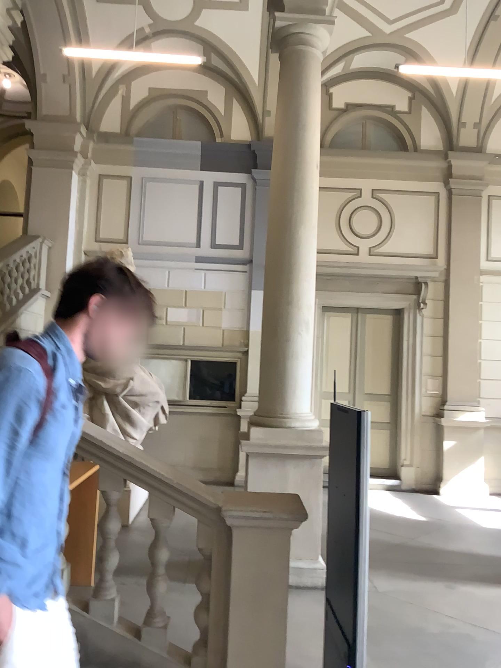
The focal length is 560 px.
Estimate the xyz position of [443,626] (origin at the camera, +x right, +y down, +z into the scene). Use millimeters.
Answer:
(1512, 2333, 4336)

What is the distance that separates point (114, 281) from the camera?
1.47 m

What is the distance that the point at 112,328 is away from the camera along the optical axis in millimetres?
1482

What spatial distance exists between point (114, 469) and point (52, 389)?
168 centimetres

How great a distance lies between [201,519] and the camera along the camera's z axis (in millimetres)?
2932

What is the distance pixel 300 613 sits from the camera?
14.1 feet

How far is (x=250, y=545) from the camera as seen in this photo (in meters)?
2.84

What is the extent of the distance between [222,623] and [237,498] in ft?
2.04

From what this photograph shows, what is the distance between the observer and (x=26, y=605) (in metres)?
1.41

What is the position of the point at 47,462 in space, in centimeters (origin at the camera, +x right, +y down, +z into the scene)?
(-51, 34, 139)

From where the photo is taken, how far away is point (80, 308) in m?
1.43

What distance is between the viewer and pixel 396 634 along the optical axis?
425 cm

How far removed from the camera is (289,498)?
2.97 m

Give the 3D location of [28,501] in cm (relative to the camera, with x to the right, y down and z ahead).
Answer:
(-53, 42, 134)
